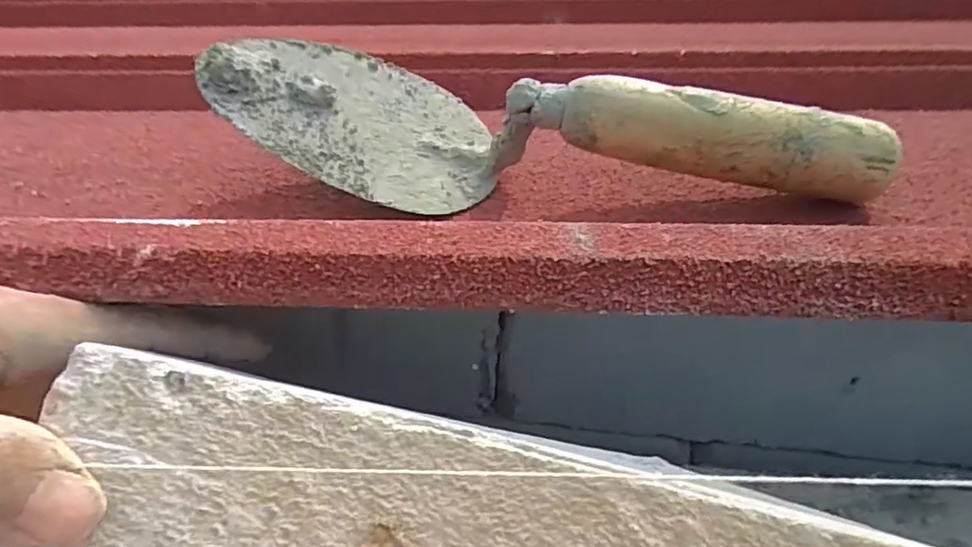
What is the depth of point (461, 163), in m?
0.238
